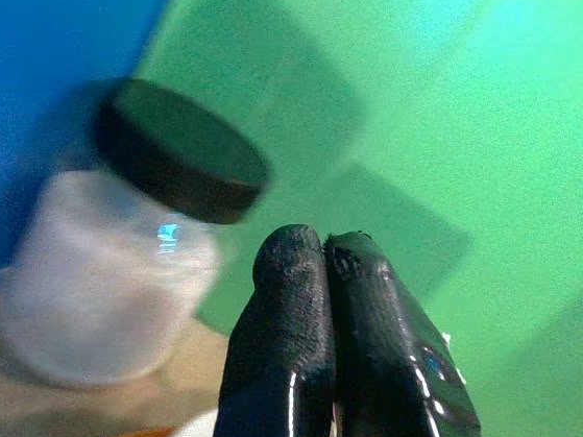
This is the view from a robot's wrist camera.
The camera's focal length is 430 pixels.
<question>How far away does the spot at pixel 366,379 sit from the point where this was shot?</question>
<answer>Maybe 61 millimetres.</answer>
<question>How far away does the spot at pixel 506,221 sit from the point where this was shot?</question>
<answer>Maybe 333 millimetres.</answer>
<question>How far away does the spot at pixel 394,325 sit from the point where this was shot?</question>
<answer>Maybe 63 millimetres.</answer>
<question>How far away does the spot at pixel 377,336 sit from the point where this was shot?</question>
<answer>Maybe 62 millimetres.</answer>
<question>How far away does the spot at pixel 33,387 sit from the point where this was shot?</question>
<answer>Maybe 245 millimetres.</answer>
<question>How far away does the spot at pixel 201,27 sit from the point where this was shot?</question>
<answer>Maybe 252 millimetres.</answer>
